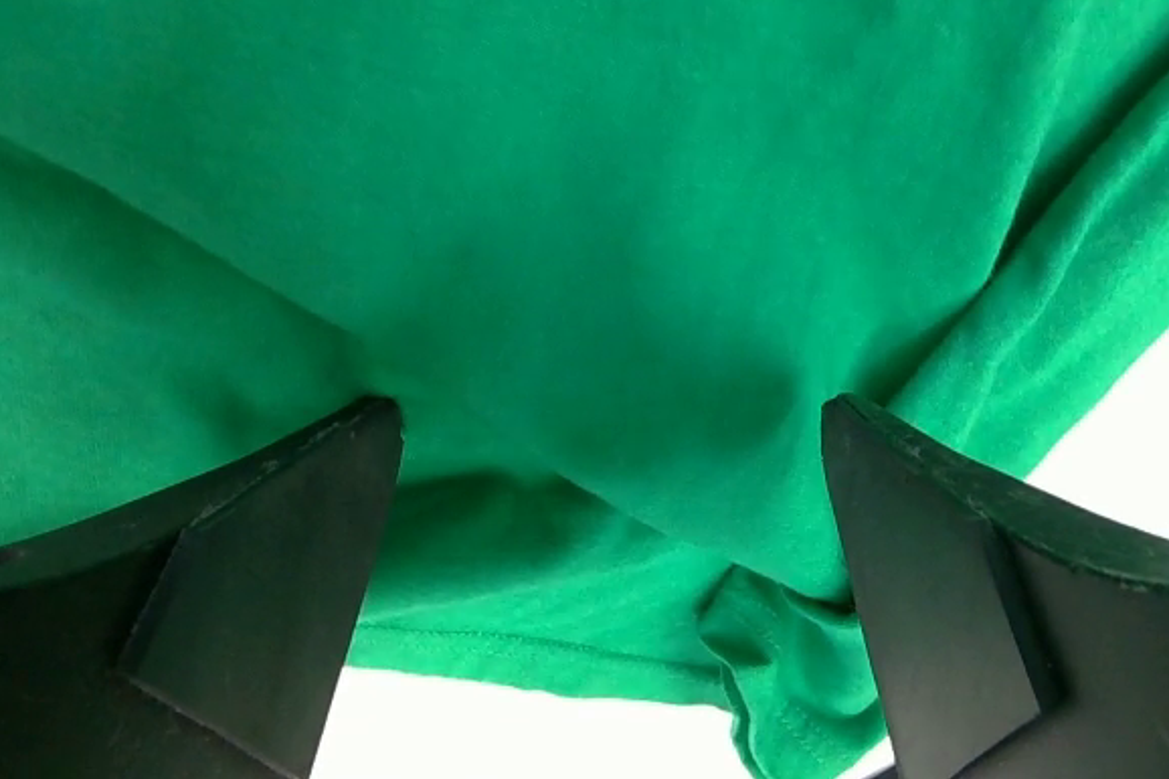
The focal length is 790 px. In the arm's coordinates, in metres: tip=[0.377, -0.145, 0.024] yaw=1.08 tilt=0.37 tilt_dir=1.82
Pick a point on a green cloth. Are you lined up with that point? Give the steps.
Green cloth: at (611, 140)
Going straight down, the gripper lands at: (601, 395)
Offset right in the picture ≈ 0.004 m
Offset up in the picture ≈ 0.051 m
Picture right, in the arm's axes = (cos(yaw), sin(yaw)) = (cos(1.08), sin(1.08)) = (0.471, 0.882)
Picture up, in the arm's axes = (-sin(yaw), cos(yaw)) = (-0.882, 0.471)
Move = offset right × picture right + offset up × picture up = 0.004 × (0.471, 0.882) + 0.051 × (-0.882, 0.471) = (-0.043, 0.028) m
New position = tip + move = (0.377, -0.145) + (-0.043, 0.028) = (0.334, -0.117) m
Length of the move = √((-0.043)² + 0.028²) = 0.051 m
Lined up (within 0.02 m)? 0.051 ≥ 0.02, so no
